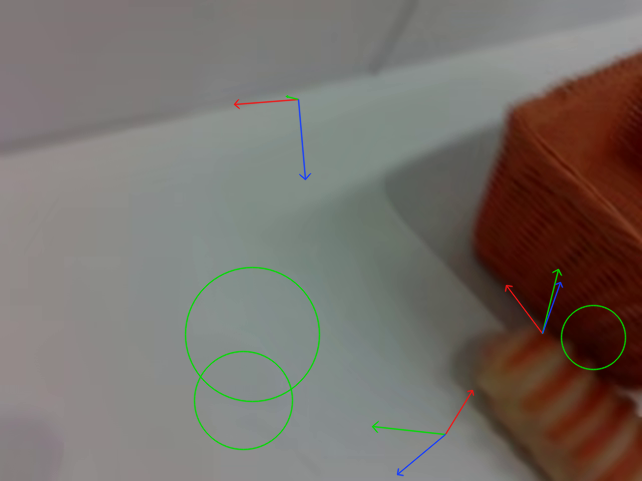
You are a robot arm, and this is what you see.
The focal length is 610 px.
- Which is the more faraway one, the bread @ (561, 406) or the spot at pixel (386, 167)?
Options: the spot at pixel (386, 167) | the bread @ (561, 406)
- the spot at pixel (386, 167)
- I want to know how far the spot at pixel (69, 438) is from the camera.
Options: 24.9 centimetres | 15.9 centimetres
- 24.9 centimetres
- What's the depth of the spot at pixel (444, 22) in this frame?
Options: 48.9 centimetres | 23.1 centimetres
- 48.9 centimetres
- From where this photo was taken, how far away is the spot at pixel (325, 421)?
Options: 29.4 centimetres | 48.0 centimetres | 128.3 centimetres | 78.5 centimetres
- 29.4 centimetres
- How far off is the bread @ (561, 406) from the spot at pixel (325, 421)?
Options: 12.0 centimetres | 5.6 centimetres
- 12.0 centimetres
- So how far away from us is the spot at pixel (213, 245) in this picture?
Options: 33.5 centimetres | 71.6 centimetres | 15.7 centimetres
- 33.5 centimetres
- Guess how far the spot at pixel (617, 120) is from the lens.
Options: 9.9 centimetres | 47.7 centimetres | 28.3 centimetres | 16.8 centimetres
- 47.7 centimetres
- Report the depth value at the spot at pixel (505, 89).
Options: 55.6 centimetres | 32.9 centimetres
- 55.6 centimetres
